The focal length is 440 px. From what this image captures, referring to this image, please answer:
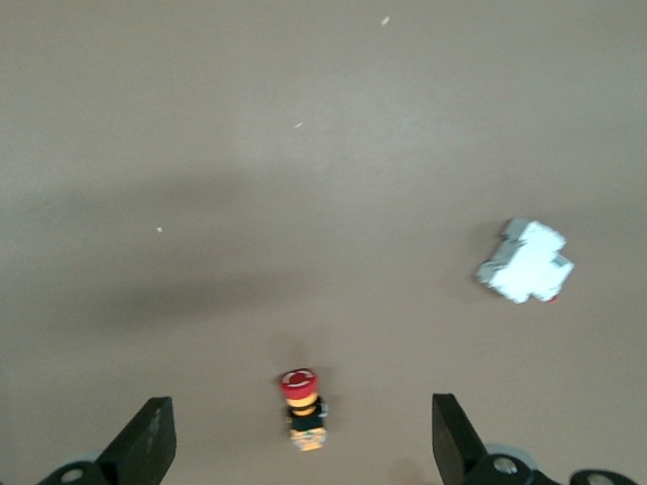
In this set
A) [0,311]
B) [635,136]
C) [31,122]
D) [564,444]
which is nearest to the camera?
[31,122]

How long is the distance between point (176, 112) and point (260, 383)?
0.927 feet

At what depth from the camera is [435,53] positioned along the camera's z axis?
420mm

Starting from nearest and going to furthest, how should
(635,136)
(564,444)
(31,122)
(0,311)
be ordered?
(31,122), (0,311), (635,136), (564,444)

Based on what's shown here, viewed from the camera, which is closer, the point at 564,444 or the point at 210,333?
the point at 210,333

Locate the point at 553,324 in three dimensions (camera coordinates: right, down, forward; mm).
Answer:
(257, 92, 482)

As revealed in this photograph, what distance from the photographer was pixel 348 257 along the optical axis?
0.447 m

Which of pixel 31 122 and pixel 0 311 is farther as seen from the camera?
pixel 0 311

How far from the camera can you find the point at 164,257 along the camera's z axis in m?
0.430

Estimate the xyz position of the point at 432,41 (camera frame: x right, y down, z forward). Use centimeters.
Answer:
(10.5, -19.4, 41.8)

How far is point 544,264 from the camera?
0.431 metres

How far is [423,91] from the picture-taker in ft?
1.395

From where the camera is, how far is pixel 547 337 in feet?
1.586

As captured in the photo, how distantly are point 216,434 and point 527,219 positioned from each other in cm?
40.1

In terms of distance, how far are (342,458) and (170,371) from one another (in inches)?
8.33

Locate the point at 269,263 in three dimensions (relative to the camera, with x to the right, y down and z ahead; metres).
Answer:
(-0.054, 0.021, 0.440)

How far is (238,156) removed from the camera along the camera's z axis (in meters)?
0.420

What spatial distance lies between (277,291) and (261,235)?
0.060 meters

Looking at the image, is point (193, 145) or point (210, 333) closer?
point (193, 145)

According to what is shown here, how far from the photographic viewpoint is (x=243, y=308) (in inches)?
17.55

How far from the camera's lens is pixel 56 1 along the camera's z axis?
1.256 feet

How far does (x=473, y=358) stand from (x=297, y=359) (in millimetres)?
193

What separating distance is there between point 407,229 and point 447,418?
33.0 cm
